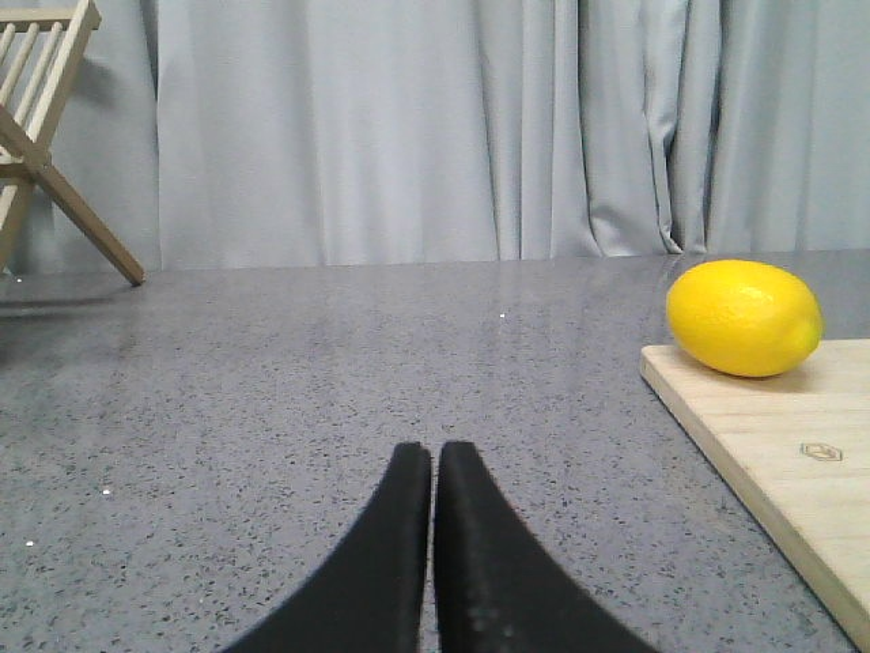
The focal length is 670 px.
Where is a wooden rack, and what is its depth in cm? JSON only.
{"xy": [48, 129], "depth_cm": 54.1}
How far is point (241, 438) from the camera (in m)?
0.373
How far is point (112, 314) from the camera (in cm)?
60.0
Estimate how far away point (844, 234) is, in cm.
77.7
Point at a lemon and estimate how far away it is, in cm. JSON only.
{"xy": [744, 317], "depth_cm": 35.4}
